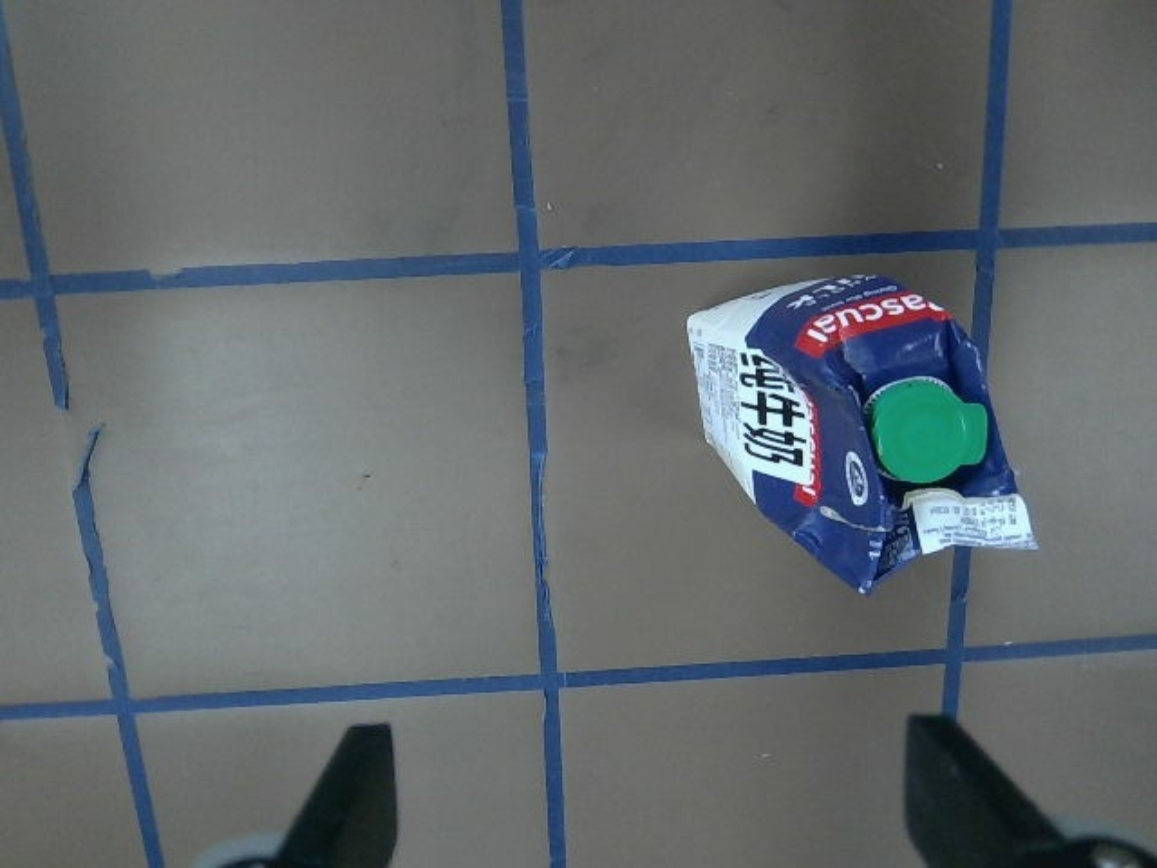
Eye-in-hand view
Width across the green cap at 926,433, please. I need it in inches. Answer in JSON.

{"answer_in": 1.4}

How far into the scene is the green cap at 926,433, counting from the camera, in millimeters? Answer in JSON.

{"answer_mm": 257}

